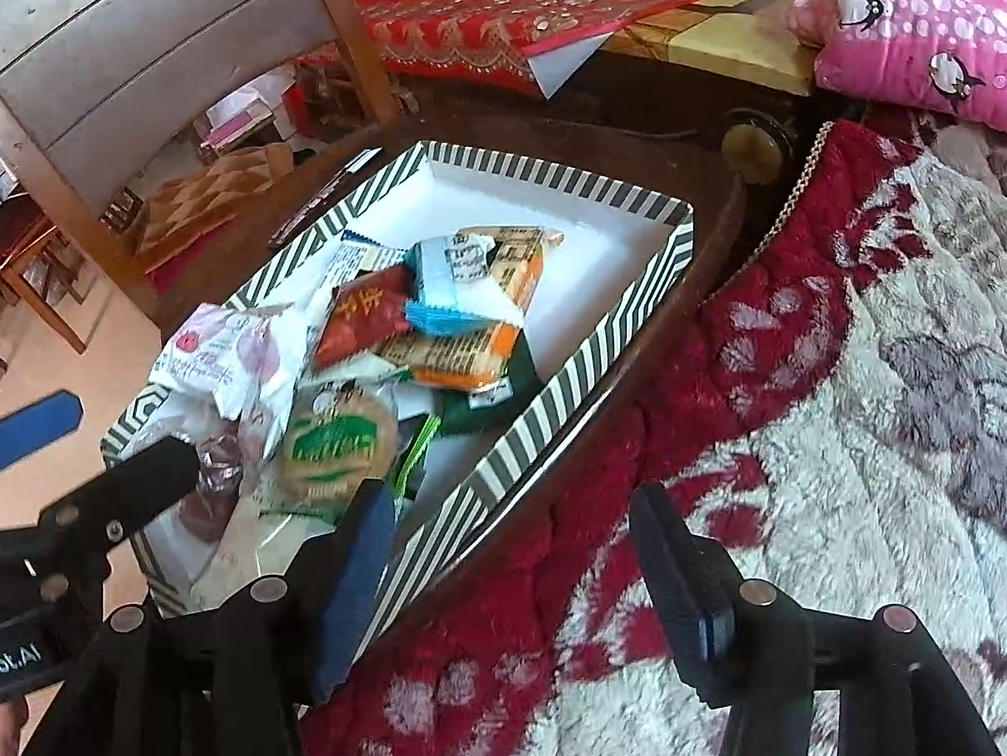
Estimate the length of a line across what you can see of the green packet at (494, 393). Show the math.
Physical size: about 5.5 cm
Edge pixels: (441, 434), (534, 364)
Size in the image = sqrt((534 - 441)^2 + (434 - 364)^2) = 116 px
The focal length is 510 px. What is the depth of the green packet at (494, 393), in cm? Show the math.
Distance from the camera = focal length * physical size / size in the image = 510 * 5.5 / 116 = 24.2 cm
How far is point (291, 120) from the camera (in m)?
1.43
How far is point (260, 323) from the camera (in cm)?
24.4
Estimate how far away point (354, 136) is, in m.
0.49
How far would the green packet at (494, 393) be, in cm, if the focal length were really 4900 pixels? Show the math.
Distance from the camera = focal length * physical size / size in the image = 4900 * 5.5 / 116 = 232.3 cm
